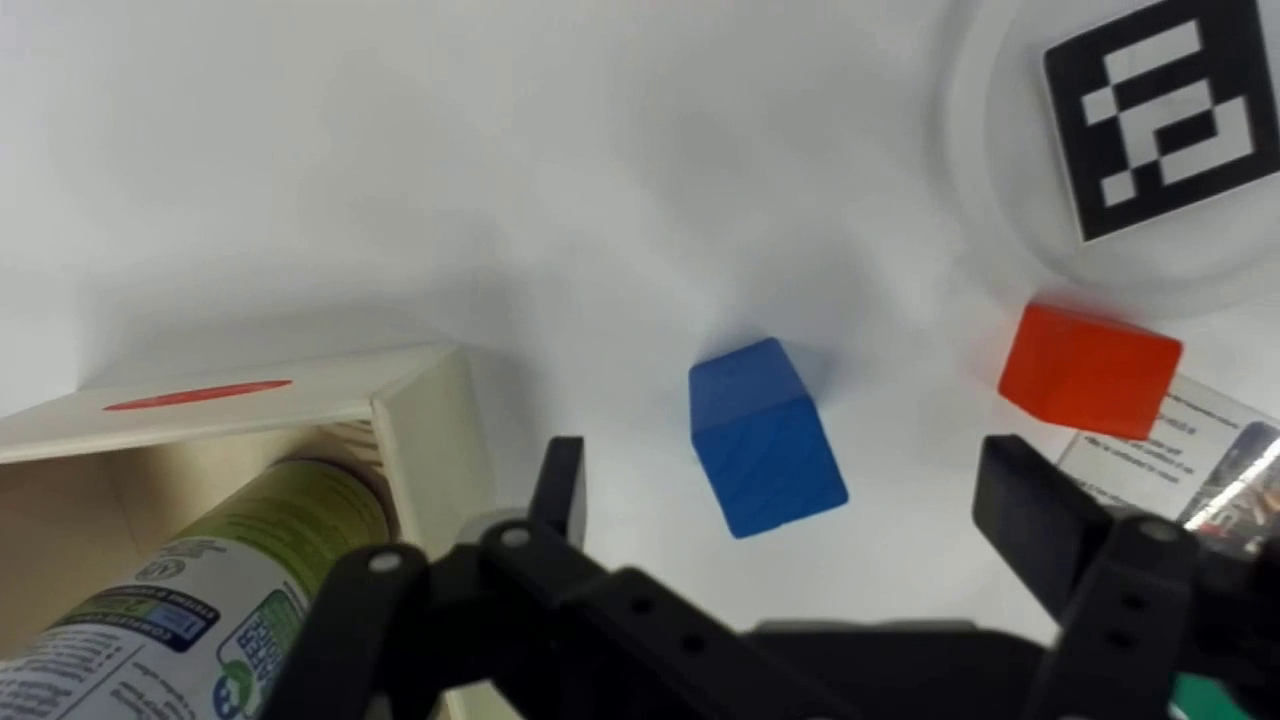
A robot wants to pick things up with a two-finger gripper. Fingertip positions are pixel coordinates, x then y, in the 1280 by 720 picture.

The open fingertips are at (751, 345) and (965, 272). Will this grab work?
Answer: No

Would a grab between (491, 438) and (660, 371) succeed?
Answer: No

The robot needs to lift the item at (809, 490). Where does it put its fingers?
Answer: [[672, 456], [852, 391]]

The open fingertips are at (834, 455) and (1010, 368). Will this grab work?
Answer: No

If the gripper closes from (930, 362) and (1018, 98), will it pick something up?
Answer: No

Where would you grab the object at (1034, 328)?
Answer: [[1021, 476], [1113, 230]]

